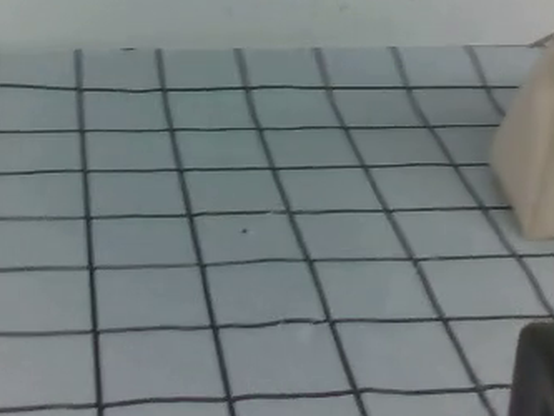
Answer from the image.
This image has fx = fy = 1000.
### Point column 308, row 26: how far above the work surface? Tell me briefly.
Measured up from the work surface, point column 308, row 26 is at 0.020m.

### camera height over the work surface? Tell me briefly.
The camera is 0.287m above the work surface.

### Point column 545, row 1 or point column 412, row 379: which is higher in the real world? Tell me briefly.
The one that's higher is point column 545, row 1.

